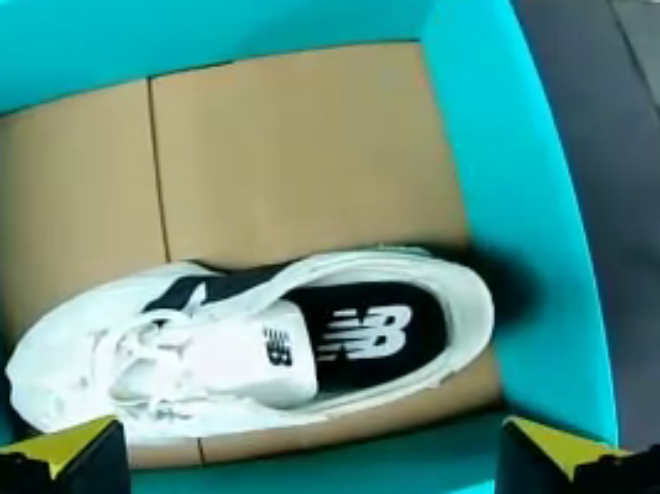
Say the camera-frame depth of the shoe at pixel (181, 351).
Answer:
The shoe at pixel (181, 351) appears at a camera distance of 257 mm.
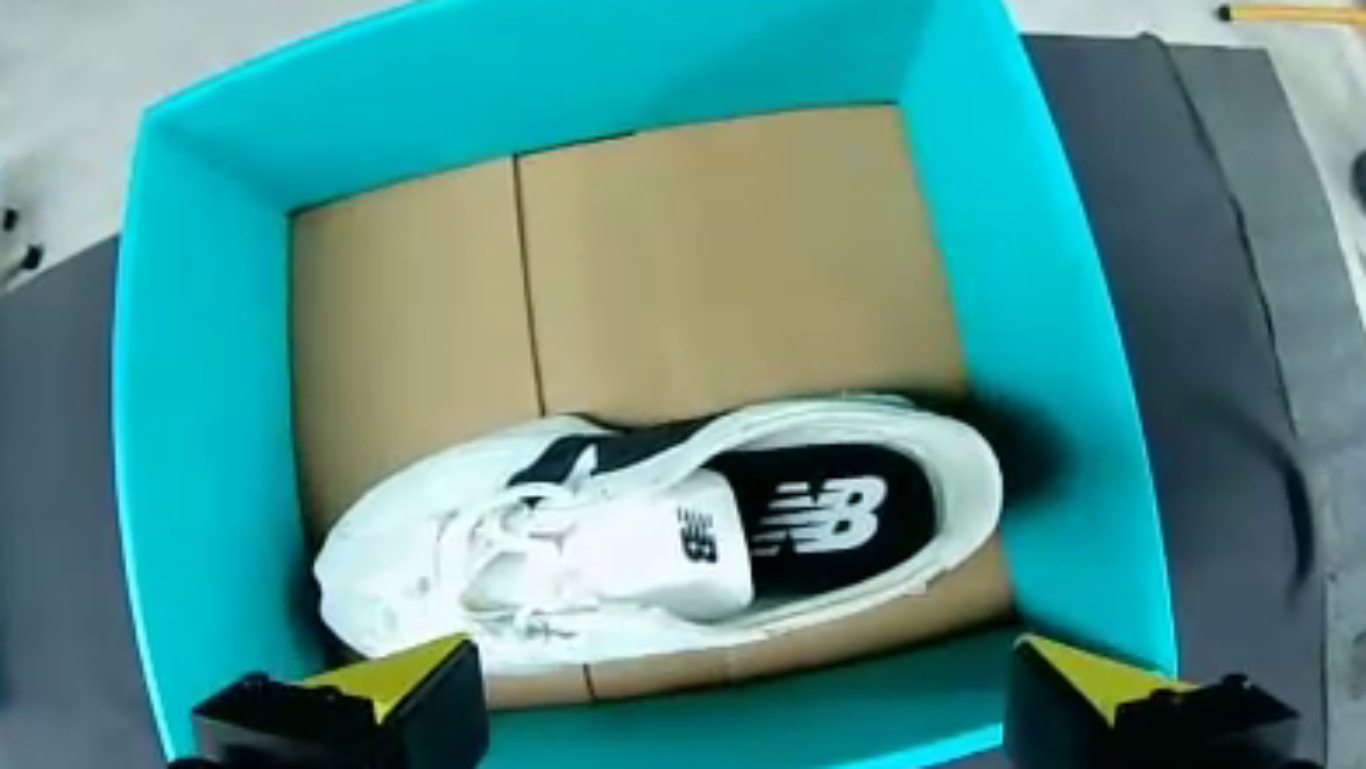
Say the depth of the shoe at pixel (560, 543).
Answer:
The shoe at pixel (560, 543) appears at a camera distance of 256 mm.
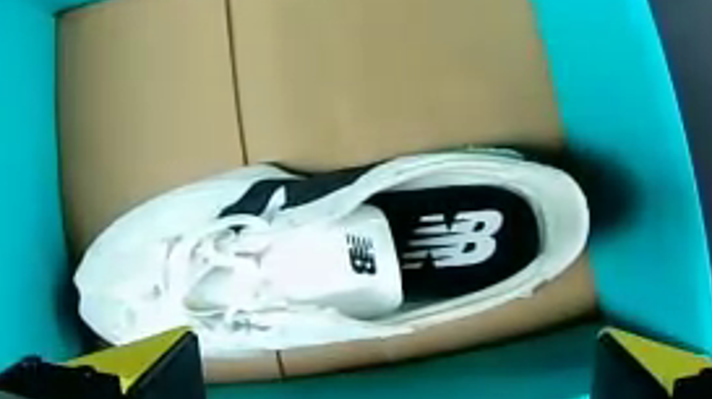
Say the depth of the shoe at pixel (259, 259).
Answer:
The shoe at pixel (259, 259) appears at a camera distance of 257 mm.
